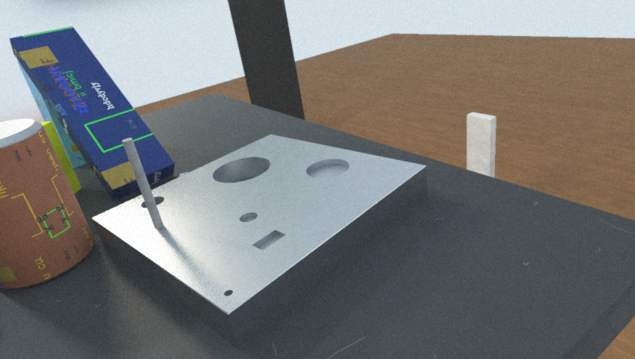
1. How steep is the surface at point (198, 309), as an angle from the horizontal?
90 degrees
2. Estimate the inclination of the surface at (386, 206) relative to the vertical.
0 degrees
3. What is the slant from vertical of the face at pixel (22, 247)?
0 degrees
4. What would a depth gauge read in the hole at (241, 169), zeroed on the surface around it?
2 centimeters
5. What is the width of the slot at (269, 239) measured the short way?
1 centimeter
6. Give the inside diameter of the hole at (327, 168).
4 centimeters
